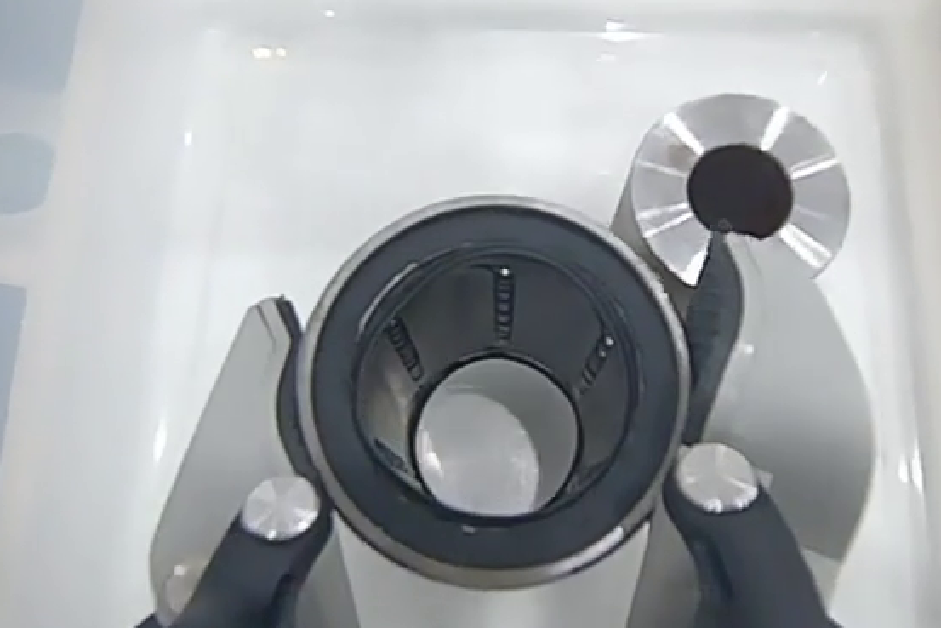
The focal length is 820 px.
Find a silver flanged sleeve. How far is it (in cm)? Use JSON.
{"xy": [742, 194], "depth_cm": 14.0}
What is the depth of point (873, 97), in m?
0.200
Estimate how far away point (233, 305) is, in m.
0.186
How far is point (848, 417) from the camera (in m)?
0.100
